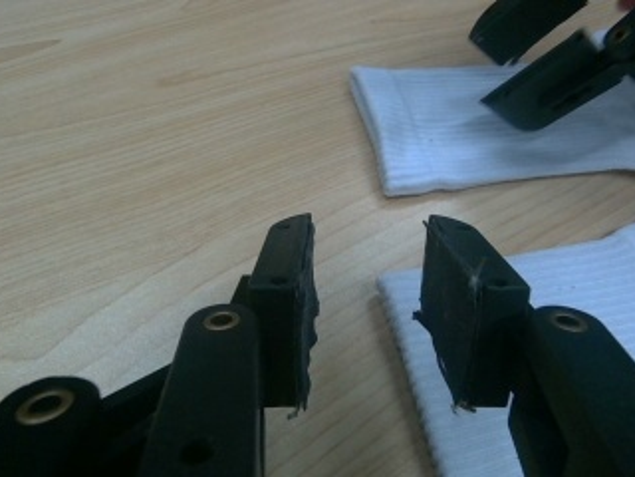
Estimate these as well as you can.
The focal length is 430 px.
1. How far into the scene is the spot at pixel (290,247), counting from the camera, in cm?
9 cm
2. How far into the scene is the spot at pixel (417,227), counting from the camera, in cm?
16 cm
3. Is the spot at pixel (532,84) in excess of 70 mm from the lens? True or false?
true
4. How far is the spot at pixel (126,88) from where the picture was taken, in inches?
8 in
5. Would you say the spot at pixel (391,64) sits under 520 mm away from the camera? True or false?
true
